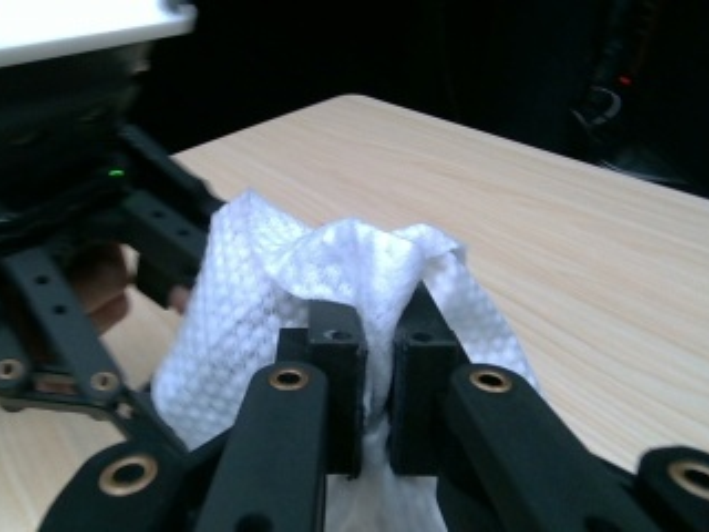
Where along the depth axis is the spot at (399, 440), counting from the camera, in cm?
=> 8.0 cm or so.
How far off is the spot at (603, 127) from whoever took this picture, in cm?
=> Roughly 171.9 cm from the viewpoint.
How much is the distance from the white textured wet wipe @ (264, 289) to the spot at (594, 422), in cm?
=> Roughly 22.8 cm in a straight line.
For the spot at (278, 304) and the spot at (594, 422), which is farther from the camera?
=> The spot at (594, 422), by depth.
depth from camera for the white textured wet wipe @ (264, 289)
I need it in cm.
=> I'd say 9.6 cm.
